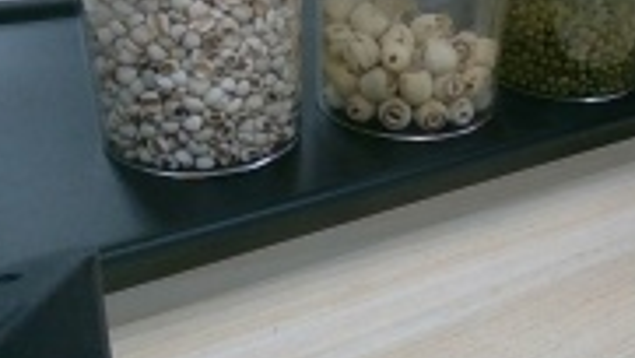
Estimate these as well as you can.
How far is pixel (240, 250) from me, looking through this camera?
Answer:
Close to 21.8 centimetres.
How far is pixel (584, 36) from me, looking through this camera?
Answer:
Close to 28.0 centimetres.
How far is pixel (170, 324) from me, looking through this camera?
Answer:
Close to 19.3 centimetres.
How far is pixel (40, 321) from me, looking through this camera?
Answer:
Close to 7.8 centimetres.
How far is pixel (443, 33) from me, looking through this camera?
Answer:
Close to 24.6 centimetres.
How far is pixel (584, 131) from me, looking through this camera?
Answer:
Close to 25.9 centimetres.
